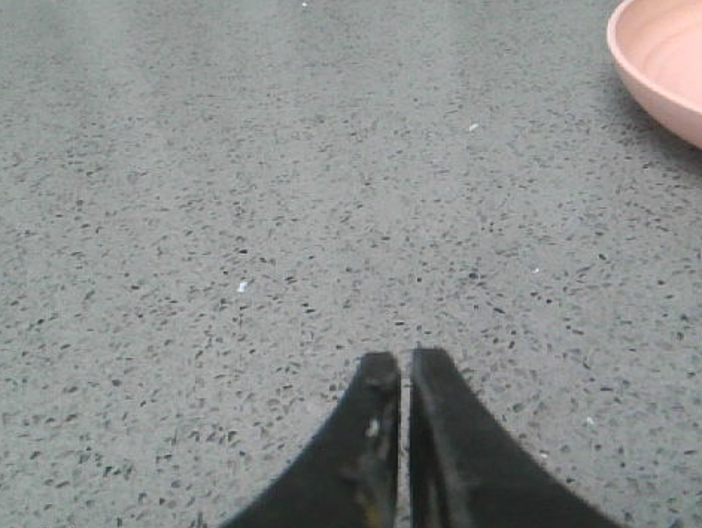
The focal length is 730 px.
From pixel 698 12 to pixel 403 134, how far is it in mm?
152

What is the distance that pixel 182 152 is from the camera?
0.989 feet

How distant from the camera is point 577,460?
0.160 metres

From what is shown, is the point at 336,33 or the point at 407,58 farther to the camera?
the point at 336,33

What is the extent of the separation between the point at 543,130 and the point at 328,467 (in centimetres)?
22.8

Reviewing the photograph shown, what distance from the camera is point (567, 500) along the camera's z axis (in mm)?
70

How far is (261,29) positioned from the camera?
41.9cm

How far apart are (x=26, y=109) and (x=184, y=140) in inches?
3.85

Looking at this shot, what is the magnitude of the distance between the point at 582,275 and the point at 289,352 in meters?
0.086

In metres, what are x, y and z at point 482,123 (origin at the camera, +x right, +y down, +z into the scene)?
(0.053, -0.057, 0.292)

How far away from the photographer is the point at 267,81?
0.353 metres

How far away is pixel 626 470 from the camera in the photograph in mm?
156

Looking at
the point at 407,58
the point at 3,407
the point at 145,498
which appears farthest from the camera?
the point at 407,58

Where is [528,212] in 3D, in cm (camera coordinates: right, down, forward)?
(5.8, -1.7, 23.7)

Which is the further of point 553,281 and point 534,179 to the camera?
point 534,179

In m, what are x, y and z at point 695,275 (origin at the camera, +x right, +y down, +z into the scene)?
(0.097, 0.003, 0.203)

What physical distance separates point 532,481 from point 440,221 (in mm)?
169

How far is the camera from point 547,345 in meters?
0.188

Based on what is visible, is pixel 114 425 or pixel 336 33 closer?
pixel 114 425

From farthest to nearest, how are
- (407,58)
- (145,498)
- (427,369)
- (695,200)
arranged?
(407,58) → (695,200) → (145,498) → (427,369)

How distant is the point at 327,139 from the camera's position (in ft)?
0.972

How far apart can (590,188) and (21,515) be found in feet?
0.616

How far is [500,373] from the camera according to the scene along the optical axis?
0.182 meters
